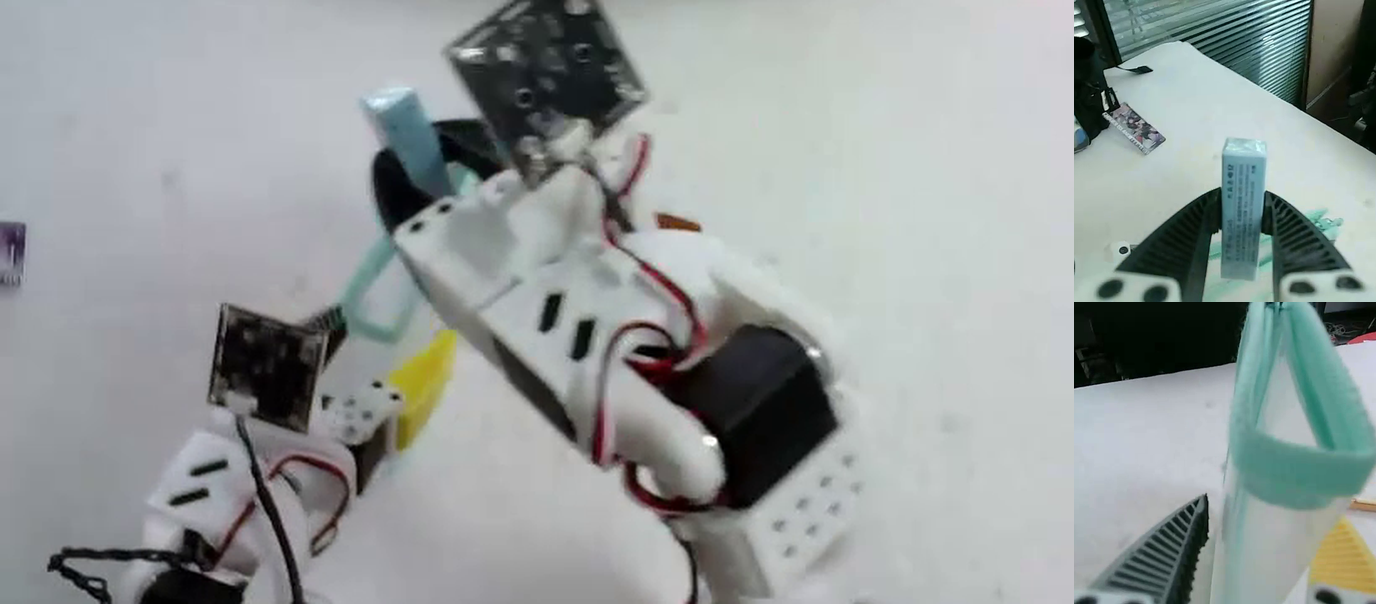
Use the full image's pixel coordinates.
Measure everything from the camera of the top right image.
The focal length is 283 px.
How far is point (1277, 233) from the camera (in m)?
0.104
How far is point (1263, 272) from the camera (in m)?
0.368
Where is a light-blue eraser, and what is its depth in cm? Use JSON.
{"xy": [1243, 214], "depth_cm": 12.8}
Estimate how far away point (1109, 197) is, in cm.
42.9
